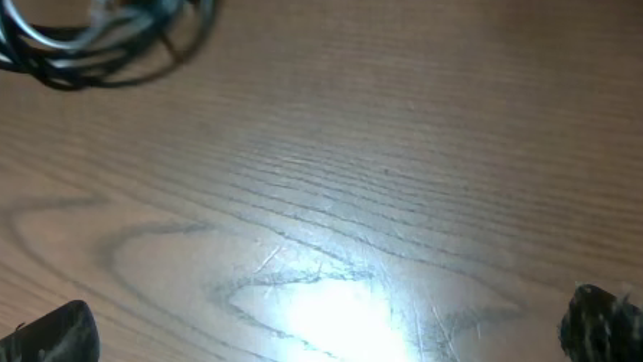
What's the distance from my viewpoint to point 349,123? Answer: 271mm
Under 940mm from the camera, point 9,329? Answer: yes
I wonder if point 101,51 is further away from the camera than point 544,58. Answer: yes
I want the one farther from the camera, point 139,336 or point 591,58. Answer: point 139,336
For the log: distance between point 591,58 and point 544,58? Answer: 22mm
What depth does the camera see point 143,10 at? Answer: 297mm
what's the real distance point 101,51 to point 349,123 Answer: 178mm
Judging from the image, how far is point 139,336 from point 9,329? Answer: 129mm
